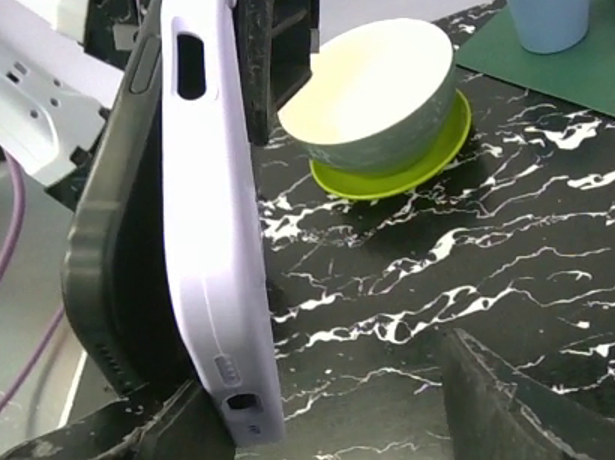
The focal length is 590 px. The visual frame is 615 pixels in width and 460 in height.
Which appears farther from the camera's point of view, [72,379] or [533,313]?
[72,379]

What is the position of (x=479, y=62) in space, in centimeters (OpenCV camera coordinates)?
(16.6, -16.2, 56.6)

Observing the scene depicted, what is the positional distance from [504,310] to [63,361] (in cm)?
39.7

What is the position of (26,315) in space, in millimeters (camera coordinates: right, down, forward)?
(-289, 89, 618)

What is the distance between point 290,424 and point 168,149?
0.335 m

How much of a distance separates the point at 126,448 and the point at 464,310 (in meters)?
0.353

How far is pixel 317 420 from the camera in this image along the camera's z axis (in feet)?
1.304

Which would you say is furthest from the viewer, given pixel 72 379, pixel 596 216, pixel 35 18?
pixel 35 18

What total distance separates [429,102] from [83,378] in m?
0.373

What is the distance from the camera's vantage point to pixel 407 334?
409 millimetres

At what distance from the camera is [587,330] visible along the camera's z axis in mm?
354

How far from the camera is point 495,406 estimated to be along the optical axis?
91 mm

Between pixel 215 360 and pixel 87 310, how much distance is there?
23mm

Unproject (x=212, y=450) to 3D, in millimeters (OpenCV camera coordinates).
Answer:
(-18, 43, 113)

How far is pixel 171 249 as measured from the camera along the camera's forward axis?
94mm

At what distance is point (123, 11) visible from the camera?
0.320 m

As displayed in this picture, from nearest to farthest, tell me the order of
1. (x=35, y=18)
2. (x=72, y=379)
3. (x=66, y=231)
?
(x=72, y=379)
(x=66, y=231)
(x=35, y=18)

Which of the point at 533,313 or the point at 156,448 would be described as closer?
the point at 156,448

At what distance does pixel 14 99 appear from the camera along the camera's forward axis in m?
0.420

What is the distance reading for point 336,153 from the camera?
468 millimetres

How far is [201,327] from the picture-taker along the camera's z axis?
94 millimetres

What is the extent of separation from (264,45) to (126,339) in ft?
0.329

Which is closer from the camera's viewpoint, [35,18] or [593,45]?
[593,45]
